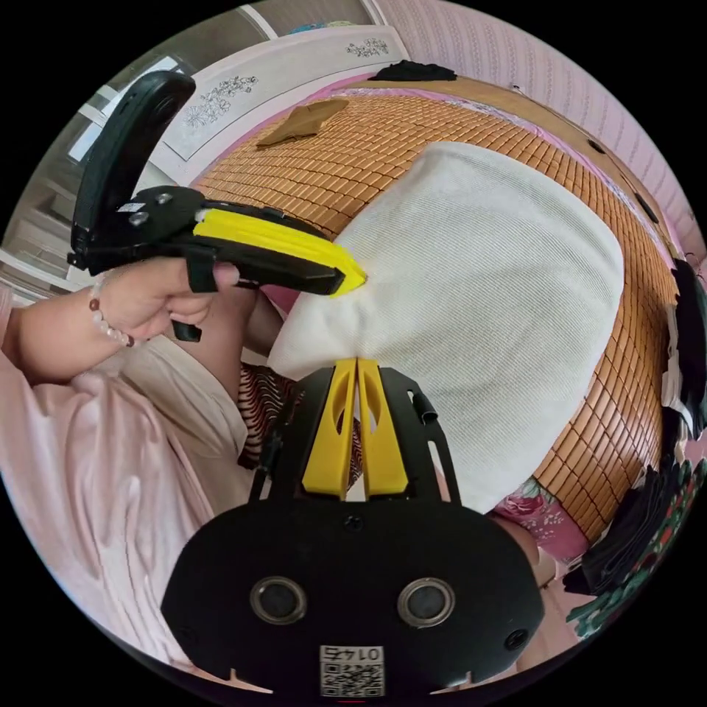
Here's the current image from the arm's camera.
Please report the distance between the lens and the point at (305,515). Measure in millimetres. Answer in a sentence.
The distance from the camera to the point at (305,515) is 45 mm.
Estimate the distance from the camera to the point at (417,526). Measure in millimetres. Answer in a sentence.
Looking through the camera, the point at (417,526) is about 42 mm away.
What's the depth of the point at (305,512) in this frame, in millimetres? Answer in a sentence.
The range from the camera to the point at (305,512) is 46 mm.
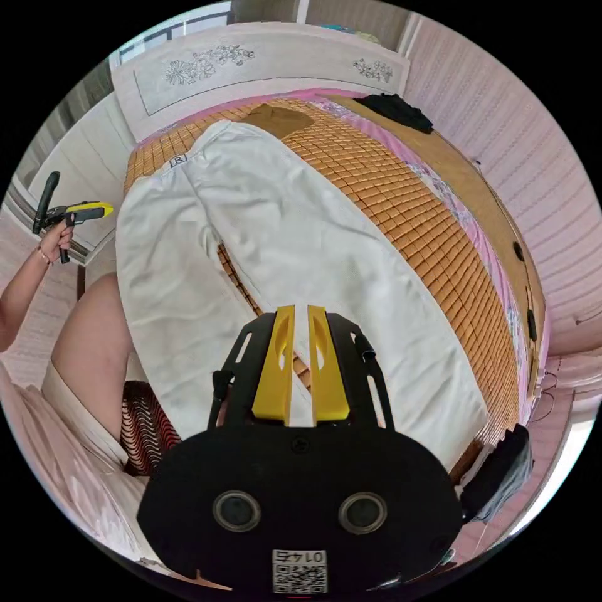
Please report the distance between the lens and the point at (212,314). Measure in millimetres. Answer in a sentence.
The distance from the camera to the point at (212,314) is 244 mm.
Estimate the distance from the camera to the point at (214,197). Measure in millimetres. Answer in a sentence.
Looking through the camera, the point at (214,197) is about 288 mm away.
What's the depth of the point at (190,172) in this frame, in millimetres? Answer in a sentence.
The range from the camera to the point at (190,172) is 299 mm.
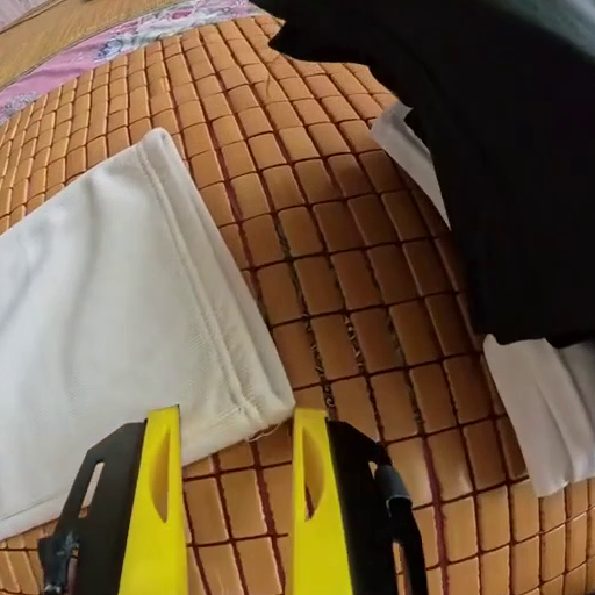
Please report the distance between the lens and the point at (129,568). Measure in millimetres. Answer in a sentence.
The distance from the camera to the point at (129,568) is 44 mm.
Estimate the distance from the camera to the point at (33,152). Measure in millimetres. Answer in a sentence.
Looking through the camera, the point at (33,152) is about 278 mm away.
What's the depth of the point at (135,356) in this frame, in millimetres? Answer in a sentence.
The range from the camera to the point at (135,356) is 168 mm.
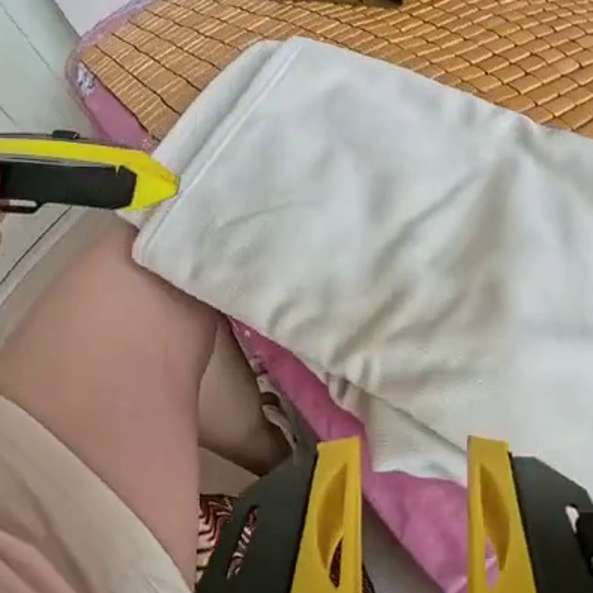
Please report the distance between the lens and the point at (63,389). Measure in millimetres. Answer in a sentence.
The distance from the camera to the point at (63,389) is 279 mm.
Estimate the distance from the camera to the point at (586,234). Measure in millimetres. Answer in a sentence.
Looking through the camera, the point at (586,234) is about 225 mm away.
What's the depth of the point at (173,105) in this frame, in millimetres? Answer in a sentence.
The range from the camera to the point at (173,105) is 519 mm.
